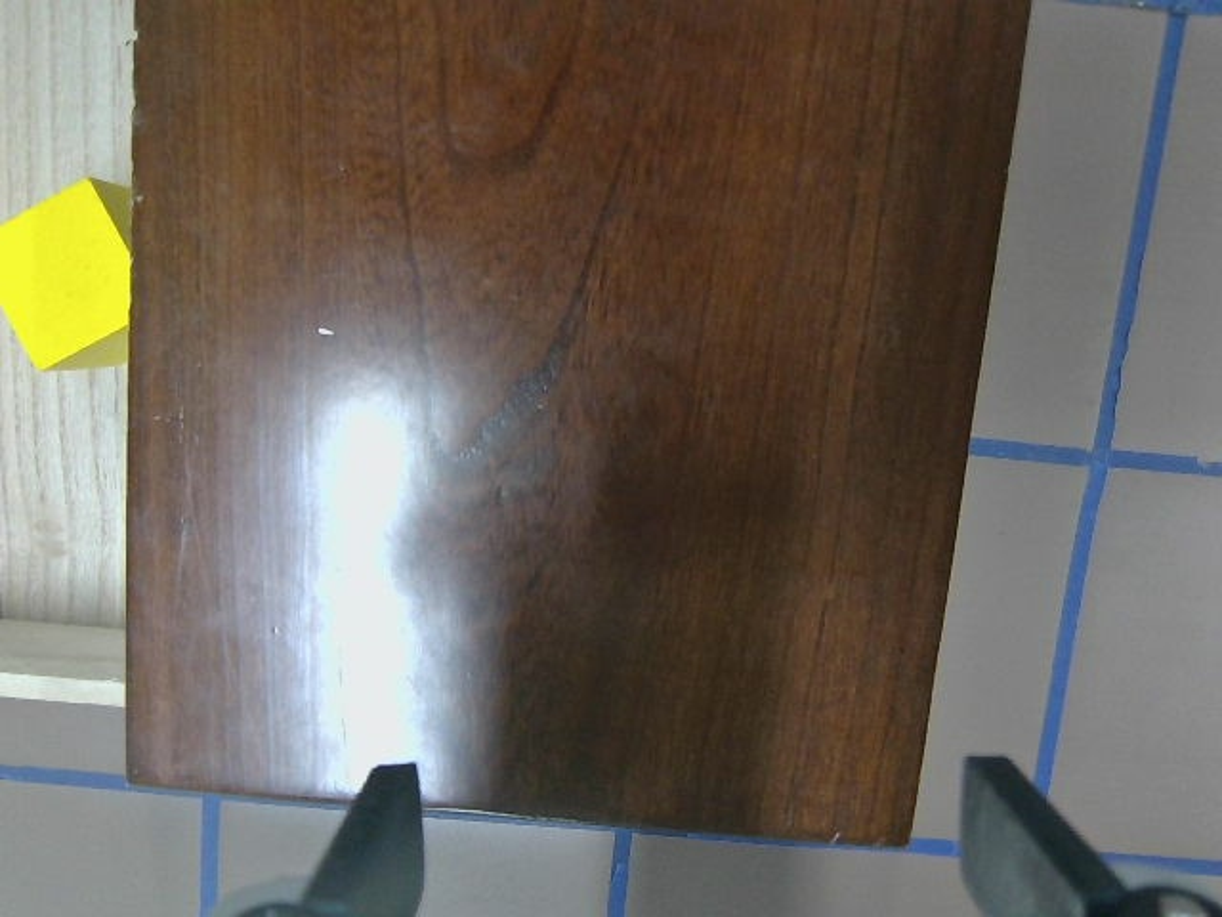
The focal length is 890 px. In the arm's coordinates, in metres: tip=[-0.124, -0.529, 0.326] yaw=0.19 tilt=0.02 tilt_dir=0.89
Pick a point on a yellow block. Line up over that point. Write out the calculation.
Yellow block: pixel (65, 249)
Going straight down, the gripper lands at: (653, 605)
Gap right in the picture ≈ -0.196 m
Gap up in the picture ≈ 0.120 m
Picture right, in the arm's axes = (cos(yaw), sin(yaw)) = (cos(0.19), sin(0.19)) = (0.982, 0.189)
Picture up, in the arm's axes = (-sin(yaw), cos(yaw)) = (-0.189, 0.982)
Move = gap right × picture right + gap up × picture up = -0.196 × (0.982, 0.189) + 0.120 × (-0.189, 0.982) = (-0.215, 0.081) m
Goal = tip + move = (-0.124, -0.529) + (-0.215, 0.081) = (-0.339, -0.448) m
Length of the move = √((-0.215)² + 0.081²) = 0.230 m
Lined up before the move (within 0.02 m)? 0.230 ≥ 0.02, so no
